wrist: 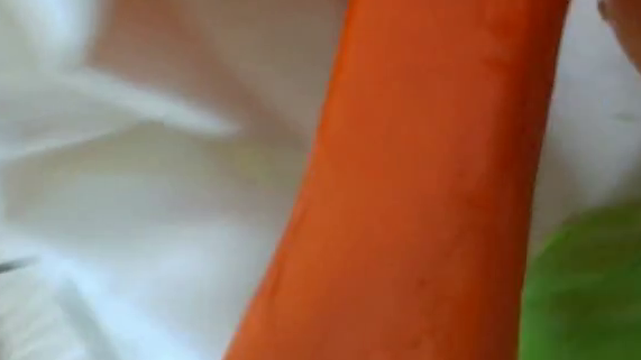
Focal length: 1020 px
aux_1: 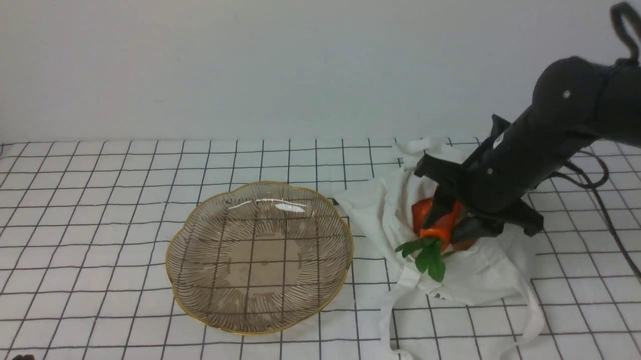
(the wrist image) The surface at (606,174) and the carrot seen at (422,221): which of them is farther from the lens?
The surface at (606,174).
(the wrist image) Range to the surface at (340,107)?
11.8 cm.
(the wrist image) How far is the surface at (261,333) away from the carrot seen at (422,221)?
2.1 cm.
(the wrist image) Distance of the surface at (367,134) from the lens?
11.5 cm.
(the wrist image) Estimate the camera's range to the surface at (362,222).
11.1 cm.
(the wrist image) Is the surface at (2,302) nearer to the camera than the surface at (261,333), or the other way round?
The surface at (261,333).
